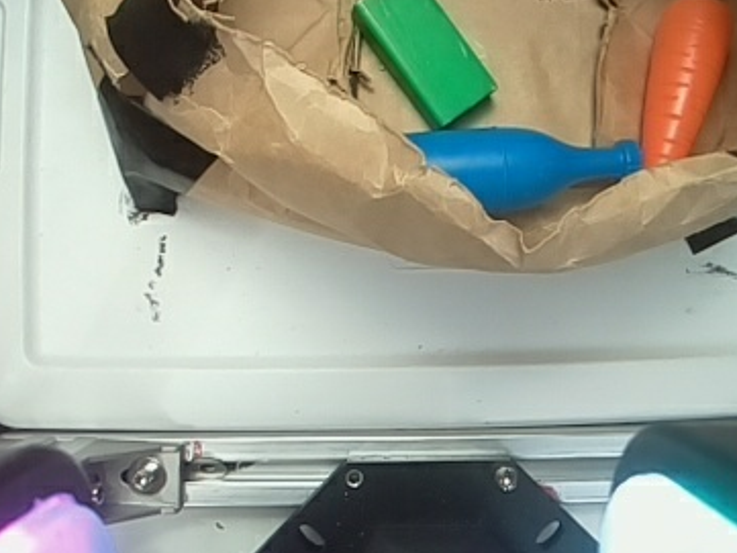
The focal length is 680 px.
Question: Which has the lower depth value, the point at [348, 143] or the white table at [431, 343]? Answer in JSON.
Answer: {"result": "point at [348, 143]"}

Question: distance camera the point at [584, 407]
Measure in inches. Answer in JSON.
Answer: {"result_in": 11.2}

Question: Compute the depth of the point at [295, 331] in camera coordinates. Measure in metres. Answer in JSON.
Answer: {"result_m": 0.285}

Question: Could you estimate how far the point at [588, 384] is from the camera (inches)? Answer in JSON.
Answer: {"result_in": 11.2}

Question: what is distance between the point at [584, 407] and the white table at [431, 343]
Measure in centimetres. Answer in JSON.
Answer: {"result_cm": 6.9}

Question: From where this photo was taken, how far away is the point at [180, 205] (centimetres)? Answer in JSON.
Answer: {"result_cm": 28.8}

